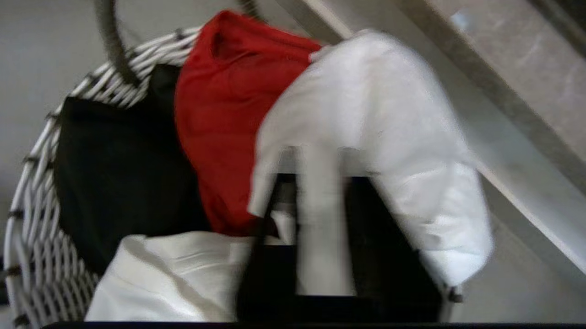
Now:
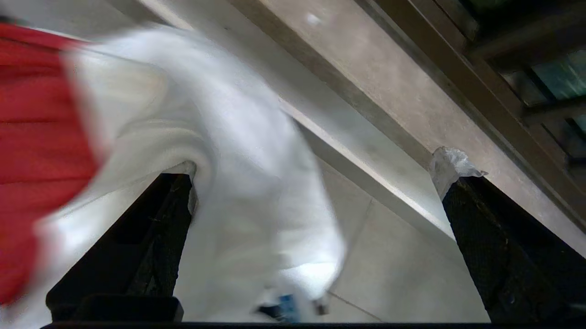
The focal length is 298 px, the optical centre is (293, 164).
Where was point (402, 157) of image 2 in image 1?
[554, 181]
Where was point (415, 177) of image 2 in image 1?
[566, 207]
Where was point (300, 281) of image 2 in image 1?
[447, 263]
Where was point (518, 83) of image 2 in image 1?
out of view
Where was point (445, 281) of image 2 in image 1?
out of view
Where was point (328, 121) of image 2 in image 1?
[468, 130]
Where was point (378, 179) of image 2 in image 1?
[514, 202]
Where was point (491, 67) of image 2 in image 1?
out of view
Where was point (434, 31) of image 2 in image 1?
out of view
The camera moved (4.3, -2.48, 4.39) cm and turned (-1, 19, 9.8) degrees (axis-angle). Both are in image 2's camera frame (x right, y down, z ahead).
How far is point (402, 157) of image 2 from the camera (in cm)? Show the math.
Same point in image 1: (554, 181)
Lens distortion: small
With the camera's turn undone = (554, 181) rotated by (1, -19, -9.8) degrees = (414, 144)
Parallax in y = 144 - 157 = -13 px
Pixels from centre = 144 - 164 = -20 px
Depth = (focal length × move down - pixels from centre × move ahead) / parallax = (298 × (-2.48) - (-20) × 4.39) / (-13) = (-739.04 - (-87.8)) / (-13) = -651.24 / (-13) = 50.1 cm
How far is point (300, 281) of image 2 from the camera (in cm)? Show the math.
Same point in image 1: (447, 263)
Lens distortion: small
With the camera's turn undone = (447, 263) rotated by (1, -19, -9.8) degrees = (349, 230)
Parallax in y = 230 - 281 = -51 px
Pixels from centre = 230 - 164 = 66 px
Depth = (focal length × move down - pixels from centre × move ahead) / parallax = (298 × (-2.48) - 66 × 4.39) / (-51) = (-739.04 - 289.74) / (-51) = -1028.78 / (-51) = 20.2 cm
